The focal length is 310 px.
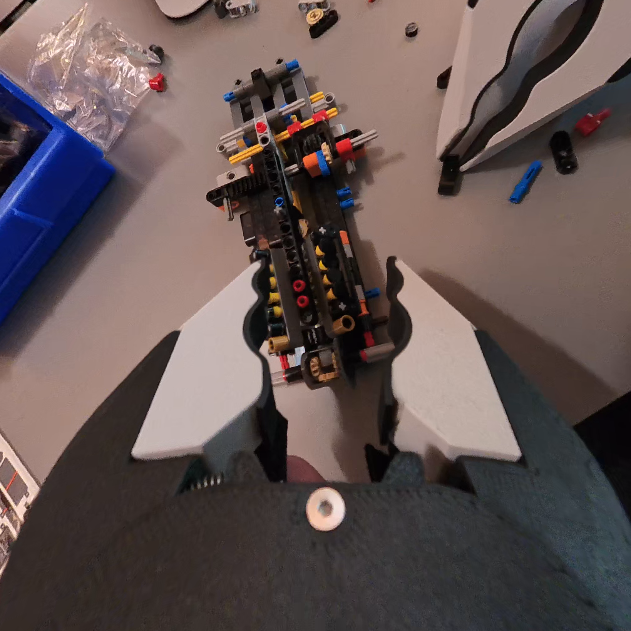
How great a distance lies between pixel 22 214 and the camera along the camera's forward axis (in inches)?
8.03

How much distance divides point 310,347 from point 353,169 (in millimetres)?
103

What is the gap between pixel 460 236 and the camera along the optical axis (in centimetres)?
16.4

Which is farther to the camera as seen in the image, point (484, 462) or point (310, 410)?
point (310, 410)

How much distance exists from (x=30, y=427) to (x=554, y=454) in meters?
0.311

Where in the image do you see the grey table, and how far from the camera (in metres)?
(477, 285), 0.158 metres

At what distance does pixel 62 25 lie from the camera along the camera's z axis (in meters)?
0.290

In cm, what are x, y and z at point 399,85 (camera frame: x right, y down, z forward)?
(5.4, -14.7, 18.5)

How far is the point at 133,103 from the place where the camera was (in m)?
0.252

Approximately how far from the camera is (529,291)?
0.494ft

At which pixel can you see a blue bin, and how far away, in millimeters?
(5, 205), 200 millimeters

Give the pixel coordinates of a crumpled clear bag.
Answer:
(87, 72)

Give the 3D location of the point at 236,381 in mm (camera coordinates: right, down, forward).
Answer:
(-19, 16, 78)

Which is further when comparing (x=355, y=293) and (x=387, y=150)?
(x=387, y=150)

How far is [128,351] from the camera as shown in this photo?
8.73 inches

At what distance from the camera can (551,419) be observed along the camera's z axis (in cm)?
6.6

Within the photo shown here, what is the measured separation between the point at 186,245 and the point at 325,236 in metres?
0.117

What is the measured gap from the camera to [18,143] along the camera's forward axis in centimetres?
21.0

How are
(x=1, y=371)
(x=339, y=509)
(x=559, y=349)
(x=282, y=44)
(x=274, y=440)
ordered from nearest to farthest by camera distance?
1. (x=339, y=509)
2. (x=559, y=349)
3. (x=274, y=440)
4. (x=282, y=44)
5. (x=1, y=371)

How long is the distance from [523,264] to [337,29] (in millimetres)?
205
